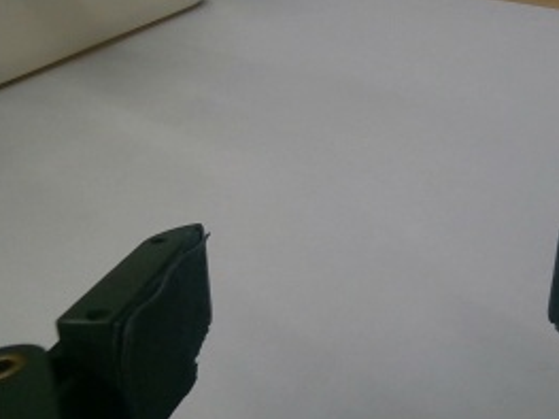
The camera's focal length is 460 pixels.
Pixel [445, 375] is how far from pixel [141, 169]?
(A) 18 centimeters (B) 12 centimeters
(A) 18 centimeters
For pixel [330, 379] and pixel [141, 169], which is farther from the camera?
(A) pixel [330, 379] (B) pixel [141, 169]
(B) pixel [141, 169]
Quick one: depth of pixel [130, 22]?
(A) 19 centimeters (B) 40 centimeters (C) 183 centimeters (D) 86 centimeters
(B) 40 centimeters
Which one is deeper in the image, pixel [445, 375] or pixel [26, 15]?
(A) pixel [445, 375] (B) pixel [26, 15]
(B) pixel [26, 15]
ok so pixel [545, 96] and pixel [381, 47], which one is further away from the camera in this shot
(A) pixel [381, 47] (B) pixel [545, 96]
(A) pixel [381, 47]
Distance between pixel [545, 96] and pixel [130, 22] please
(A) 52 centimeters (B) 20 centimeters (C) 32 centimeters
(C) 32 centimeters
